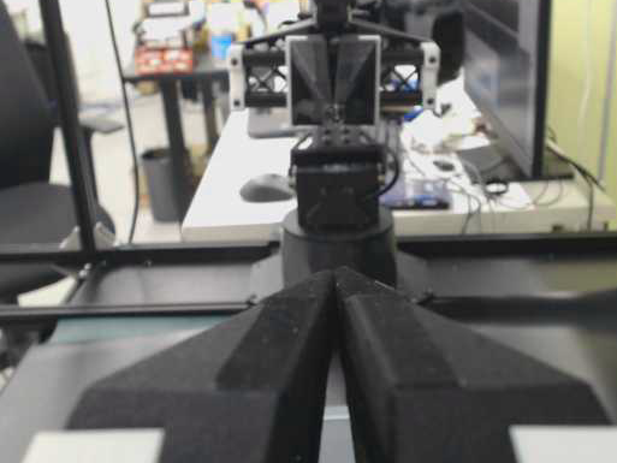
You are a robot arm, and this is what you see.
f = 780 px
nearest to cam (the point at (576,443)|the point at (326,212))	point at (576,443)
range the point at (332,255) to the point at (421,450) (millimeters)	581
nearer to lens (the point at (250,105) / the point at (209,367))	point at (209,367)
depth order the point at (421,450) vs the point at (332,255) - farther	point at (332,255)
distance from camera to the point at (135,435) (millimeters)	76
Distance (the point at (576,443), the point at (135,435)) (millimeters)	42
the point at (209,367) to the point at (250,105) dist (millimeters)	503
